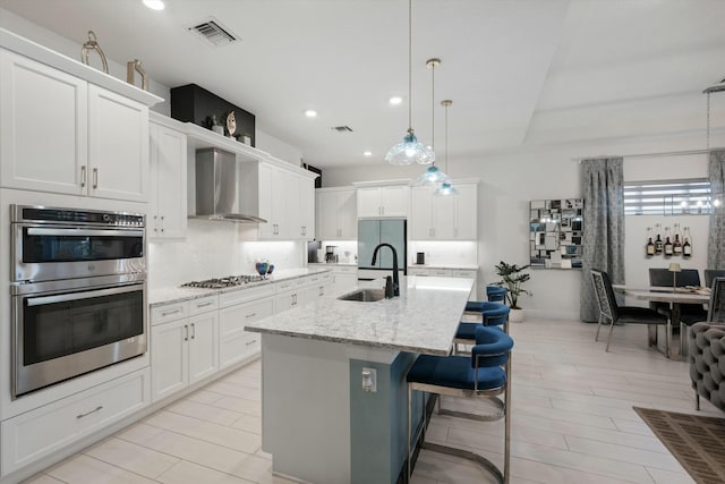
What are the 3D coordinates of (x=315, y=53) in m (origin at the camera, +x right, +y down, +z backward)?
(-0.41, -1.63, -2.95)

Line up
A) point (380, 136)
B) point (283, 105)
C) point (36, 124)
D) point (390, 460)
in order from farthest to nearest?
1. point (380, 136)
2. point (283, 105)
3. point (36, 124)
4. point (390, 460)

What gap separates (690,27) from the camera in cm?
291

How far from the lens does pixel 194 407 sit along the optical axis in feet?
9.49

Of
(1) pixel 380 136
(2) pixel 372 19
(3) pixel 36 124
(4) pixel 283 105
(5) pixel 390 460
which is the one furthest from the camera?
(1) pixel 380 136

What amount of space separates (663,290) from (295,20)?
5252mm

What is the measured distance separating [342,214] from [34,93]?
5078mm

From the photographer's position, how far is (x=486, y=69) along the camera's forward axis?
319 centimetres

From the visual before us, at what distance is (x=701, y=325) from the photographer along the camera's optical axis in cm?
278

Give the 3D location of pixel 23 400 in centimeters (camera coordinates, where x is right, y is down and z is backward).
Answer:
(-191, 89, -192)

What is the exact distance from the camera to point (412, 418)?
2.18 meters

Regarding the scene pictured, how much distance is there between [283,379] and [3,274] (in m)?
1.63

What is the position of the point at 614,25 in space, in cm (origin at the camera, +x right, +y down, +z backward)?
(211, -182, -287)

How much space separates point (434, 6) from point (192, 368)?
3494mm

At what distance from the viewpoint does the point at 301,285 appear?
4914 mm

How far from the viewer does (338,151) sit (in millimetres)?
6148

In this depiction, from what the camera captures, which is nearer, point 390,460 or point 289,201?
point 390,460

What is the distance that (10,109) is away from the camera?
1889 millimetres

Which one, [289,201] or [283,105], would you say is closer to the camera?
[283,105]

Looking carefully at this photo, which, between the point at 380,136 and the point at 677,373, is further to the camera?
the point at 380,136

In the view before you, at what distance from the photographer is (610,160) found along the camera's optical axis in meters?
5.58

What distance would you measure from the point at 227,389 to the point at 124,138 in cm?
232

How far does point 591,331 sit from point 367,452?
4810 millimetres
